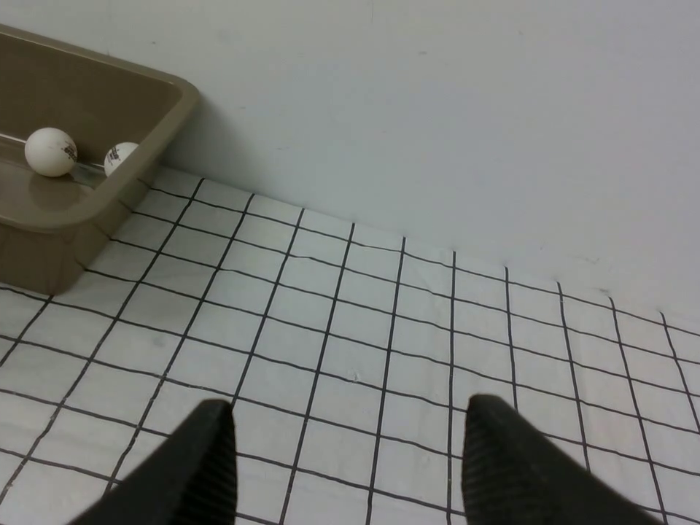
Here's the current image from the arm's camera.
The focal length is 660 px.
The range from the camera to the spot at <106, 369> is 41 centimeters.
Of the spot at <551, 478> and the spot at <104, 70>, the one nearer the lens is the spot at <551, 478>.
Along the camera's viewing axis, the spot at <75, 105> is 55 centimeters out.
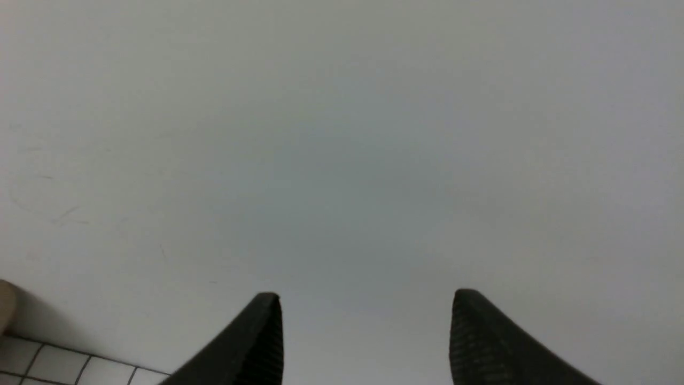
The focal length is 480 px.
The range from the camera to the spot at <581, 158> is 29 centimeters.
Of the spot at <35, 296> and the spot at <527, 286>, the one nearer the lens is the spot at <527, 286>.
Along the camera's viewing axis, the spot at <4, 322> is 41 centimeters out.
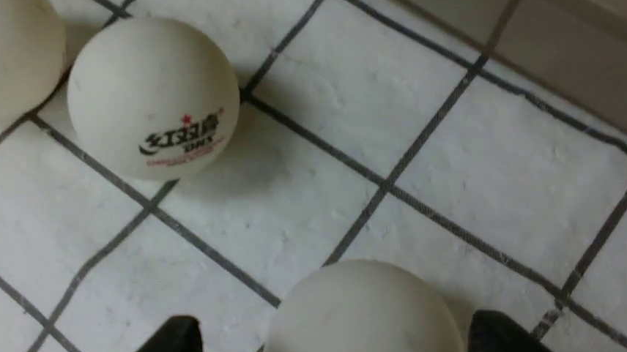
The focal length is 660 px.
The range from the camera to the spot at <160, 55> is 15 centimeters.
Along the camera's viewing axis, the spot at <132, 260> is 18 centimeters out.
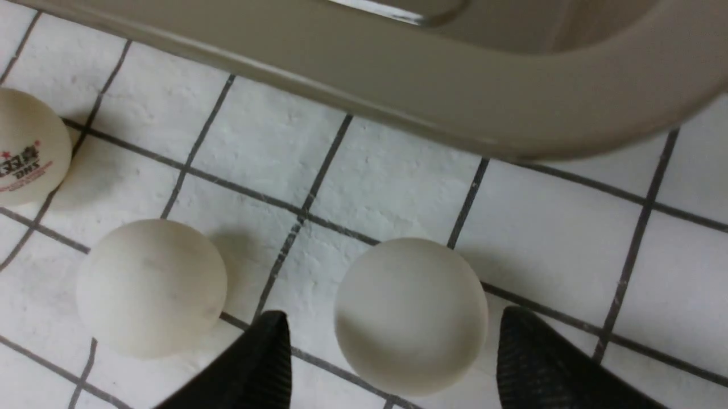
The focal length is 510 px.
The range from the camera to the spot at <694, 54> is 6 centimeters.
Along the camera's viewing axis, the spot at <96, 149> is 19 centimeters out.
